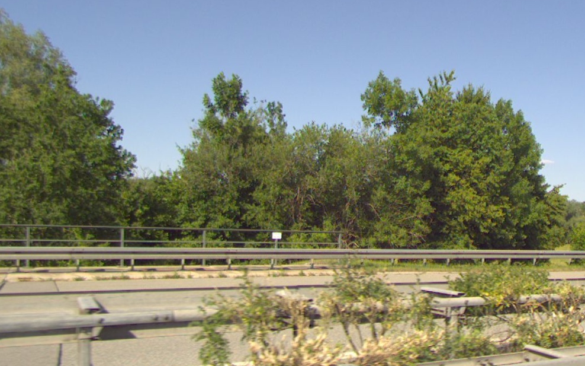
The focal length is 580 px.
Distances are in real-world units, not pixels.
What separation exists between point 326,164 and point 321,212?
104 inches

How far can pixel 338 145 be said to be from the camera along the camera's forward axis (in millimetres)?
33243

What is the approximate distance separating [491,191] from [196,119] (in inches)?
791

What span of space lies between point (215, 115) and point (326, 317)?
2997 cm

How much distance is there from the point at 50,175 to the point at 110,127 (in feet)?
35.0

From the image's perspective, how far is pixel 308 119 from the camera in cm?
3243

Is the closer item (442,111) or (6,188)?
(6,188)

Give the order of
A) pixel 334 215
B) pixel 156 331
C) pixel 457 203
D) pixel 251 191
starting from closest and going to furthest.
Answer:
pixel 156 331, pixel 251 191, pixel 334 215, pixel 457 203

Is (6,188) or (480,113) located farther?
(480,113)

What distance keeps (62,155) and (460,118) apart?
24.9m

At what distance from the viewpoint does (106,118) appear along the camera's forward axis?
32.0 meters

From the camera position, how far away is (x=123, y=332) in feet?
12.9

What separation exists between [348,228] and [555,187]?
27.5m

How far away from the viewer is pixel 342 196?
1332 inches

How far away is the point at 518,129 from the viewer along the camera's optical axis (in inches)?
1689

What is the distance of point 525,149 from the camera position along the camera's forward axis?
43.2 meters

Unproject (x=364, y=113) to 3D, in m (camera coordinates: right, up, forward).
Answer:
(4.34, 4.02, 35.03)

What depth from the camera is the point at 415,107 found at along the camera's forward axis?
33.6 metres

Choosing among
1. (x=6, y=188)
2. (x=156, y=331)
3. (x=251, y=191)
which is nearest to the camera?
(x=156, y=331)

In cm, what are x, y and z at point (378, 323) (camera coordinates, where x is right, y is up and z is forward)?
(58, -91, 385)

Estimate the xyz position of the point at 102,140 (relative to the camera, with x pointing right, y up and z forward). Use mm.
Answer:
(-9062, 1889, 30083)

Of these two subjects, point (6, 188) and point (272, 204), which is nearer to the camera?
point (6, 188)

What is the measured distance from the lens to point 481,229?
36.6 metres
